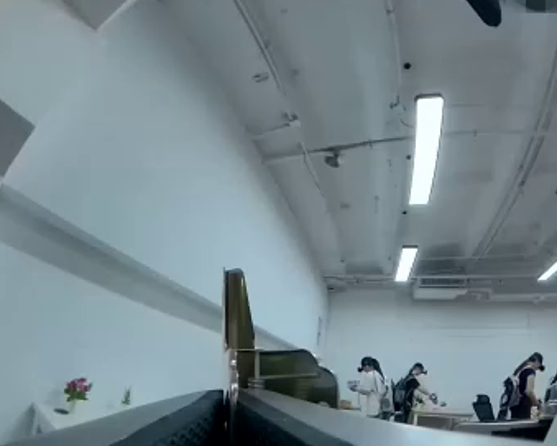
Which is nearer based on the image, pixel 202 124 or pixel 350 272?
pixel 202 124

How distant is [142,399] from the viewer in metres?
1.034

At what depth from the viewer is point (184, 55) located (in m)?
1.579

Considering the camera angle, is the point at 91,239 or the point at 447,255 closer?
the point at 91,239

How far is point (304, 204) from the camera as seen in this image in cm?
321.1

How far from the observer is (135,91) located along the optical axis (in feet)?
3.751

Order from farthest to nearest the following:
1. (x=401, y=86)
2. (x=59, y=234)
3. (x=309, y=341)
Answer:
1. (x=309, y=341)
2. (x=401, y=86)
3. (x=59, y=234)

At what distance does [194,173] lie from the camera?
5.022 feet

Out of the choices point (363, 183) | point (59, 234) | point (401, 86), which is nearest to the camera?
point (59, 234)

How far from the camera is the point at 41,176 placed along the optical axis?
66.5 centimetres

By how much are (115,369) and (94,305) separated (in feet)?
1.222

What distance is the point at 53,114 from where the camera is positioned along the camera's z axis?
2.372 feet

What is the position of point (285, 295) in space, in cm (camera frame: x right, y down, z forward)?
(9.2, 81.8, 277.4)

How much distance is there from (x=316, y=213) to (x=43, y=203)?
2.979 m

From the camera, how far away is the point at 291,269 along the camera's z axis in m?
3.065

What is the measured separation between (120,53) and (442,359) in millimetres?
5950

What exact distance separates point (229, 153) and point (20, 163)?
1.502 meters

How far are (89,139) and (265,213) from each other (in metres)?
1.762

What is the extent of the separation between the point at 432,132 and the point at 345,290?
383.2 centimetres

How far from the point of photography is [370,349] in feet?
14.317

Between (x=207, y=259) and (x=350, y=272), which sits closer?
(x=207, y=259)

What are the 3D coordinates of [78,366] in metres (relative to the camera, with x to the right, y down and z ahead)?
(-0.888, 0.627, 0.758)

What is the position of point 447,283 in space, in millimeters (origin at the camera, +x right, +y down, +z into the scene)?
(3099, 963, 4169)
